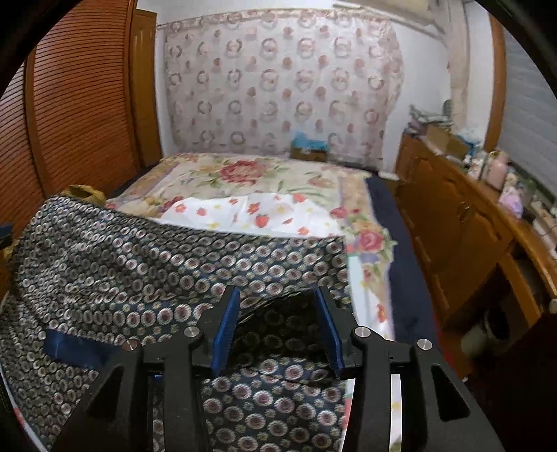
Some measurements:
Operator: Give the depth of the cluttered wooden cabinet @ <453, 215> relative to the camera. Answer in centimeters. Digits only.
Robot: 97.1
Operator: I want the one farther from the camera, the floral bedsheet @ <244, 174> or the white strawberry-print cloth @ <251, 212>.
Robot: floral bedsheet
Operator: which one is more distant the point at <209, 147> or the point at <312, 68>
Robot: point at <209, 147>
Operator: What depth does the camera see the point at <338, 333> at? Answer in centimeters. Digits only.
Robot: 7.7
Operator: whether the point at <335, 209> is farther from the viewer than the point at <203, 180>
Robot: nope
